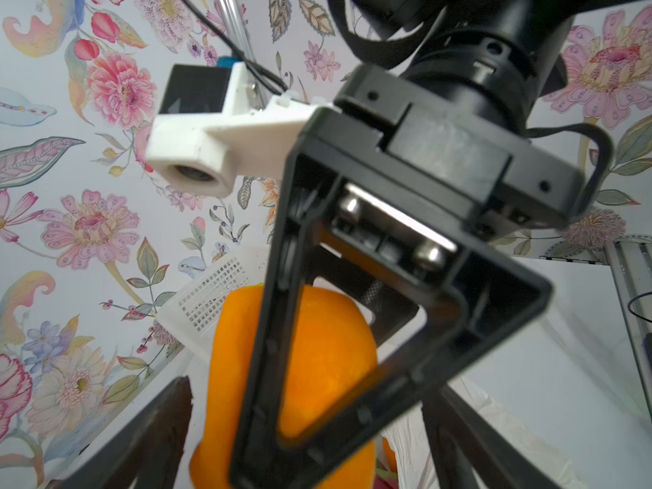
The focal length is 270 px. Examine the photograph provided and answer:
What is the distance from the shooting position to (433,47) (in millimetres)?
117

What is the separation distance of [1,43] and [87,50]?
0.109 metres

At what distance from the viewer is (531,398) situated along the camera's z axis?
0.374 metres

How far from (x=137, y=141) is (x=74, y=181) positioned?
136mm

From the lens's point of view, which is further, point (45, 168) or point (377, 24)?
point (45, 168)

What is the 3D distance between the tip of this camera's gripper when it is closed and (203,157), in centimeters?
9.3

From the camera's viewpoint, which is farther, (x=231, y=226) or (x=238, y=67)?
(x=231, y=226)

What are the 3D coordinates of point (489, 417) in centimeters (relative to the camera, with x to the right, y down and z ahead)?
(14.5, 14.4, 25.9)

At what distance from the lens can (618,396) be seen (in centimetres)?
35.5

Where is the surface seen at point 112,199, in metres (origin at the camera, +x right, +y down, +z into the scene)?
(-0.420, -0.084, 0.507)

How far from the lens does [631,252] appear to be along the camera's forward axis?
51.9cm

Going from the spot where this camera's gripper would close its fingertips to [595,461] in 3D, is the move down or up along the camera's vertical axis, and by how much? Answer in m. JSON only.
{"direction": "down", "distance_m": 0.164}

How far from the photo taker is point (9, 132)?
1.261 ft

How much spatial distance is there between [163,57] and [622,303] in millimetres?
920

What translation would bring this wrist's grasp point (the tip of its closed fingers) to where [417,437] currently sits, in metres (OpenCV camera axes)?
(0.095, 0.127, 0.183)

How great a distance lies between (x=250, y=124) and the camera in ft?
0.336

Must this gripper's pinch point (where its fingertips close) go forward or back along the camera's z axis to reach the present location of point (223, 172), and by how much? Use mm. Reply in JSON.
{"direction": "forward", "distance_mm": 19}

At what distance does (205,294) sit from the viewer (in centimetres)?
61.3

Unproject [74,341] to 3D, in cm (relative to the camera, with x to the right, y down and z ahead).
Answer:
(-46.5, 16.7, 47.6)

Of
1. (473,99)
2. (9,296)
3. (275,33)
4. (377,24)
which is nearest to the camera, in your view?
(473,99)

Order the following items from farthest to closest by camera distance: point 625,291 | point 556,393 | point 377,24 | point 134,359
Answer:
point 134,359 > point 625,291 > point 556,393 > point 377,24

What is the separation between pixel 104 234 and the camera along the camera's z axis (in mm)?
503

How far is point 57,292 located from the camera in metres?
0.451

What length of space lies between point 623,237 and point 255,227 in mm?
805

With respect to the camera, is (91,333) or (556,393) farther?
(91,333)

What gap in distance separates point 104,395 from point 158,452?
24.88 inches

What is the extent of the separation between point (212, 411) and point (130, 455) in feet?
0.081
